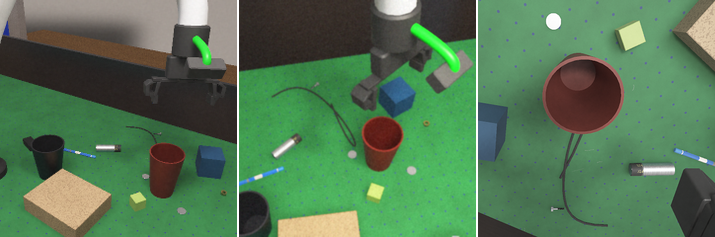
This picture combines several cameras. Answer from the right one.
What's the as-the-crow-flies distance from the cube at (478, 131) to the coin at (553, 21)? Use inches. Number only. 6.7
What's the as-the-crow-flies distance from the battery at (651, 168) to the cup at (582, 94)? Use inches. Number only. 6.7
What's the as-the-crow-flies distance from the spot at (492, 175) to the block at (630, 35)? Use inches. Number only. 12.2
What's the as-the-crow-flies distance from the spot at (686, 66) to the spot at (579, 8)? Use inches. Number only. 6.7
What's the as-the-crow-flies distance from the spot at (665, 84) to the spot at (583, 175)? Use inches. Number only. 7.8
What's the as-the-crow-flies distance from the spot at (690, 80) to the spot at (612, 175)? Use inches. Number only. 7.7
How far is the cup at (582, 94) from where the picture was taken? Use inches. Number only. 12.3
